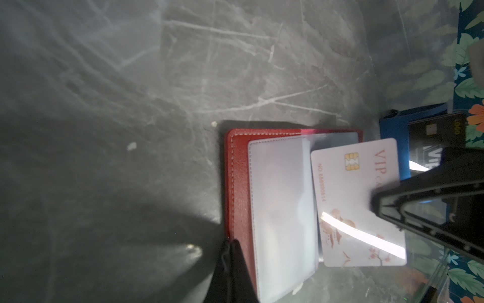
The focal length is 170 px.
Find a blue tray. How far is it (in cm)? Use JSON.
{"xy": [393, 125], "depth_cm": 19.3}
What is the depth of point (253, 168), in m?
0.100
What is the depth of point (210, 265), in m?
0.090
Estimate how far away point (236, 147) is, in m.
0.093
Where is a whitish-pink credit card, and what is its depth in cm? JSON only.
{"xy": [348, 200], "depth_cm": 12.4}
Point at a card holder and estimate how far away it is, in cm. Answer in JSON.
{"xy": [237, 183], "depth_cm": 9.4}
